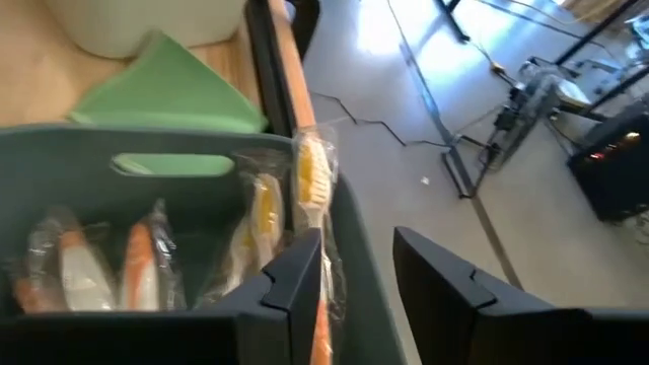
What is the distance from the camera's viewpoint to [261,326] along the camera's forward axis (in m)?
0.043

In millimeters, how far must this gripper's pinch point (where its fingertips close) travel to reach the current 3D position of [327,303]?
35

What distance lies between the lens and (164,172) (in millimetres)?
149

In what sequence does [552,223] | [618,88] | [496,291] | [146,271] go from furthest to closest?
[618,88]
[552,223]
[146,271]
[496,291]

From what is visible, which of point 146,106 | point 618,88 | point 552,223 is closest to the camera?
point 146,106

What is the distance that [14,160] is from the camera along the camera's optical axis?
0.109 meters

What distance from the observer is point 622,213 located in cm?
202.3

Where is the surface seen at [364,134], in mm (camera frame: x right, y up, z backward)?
(168, 242, -1605)

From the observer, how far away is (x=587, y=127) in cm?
266.1

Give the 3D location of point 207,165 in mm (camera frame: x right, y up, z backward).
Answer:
(-56, 8, -149)

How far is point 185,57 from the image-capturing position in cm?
23.0

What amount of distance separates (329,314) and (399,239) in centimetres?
5.2

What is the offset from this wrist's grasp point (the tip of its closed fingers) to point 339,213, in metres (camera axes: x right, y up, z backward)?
(-0.006, 0.005, -0.039)

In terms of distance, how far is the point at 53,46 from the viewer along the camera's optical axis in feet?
0.713

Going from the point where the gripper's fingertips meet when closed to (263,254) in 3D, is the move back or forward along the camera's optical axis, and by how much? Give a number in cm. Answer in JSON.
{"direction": "forward", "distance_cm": 2.9}

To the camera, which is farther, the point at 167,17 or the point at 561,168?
the point at 561,168

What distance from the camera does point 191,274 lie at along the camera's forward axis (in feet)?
0.519

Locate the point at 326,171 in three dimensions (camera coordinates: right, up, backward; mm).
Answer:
(-2, 5, -139)

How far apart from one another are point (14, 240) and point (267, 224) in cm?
9.2

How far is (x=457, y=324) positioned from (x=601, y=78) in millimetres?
4244

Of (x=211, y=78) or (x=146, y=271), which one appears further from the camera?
(x=211, y=78)

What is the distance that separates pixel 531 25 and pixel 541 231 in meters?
2.769

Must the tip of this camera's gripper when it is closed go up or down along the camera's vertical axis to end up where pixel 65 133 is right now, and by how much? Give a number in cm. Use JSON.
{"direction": "up", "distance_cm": 3.6}

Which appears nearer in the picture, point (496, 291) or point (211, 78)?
point (496, 291)

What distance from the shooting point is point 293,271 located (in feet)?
0.239

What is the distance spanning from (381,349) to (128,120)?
185 millimetres

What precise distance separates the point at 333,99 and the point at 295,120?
144.4 centimetres
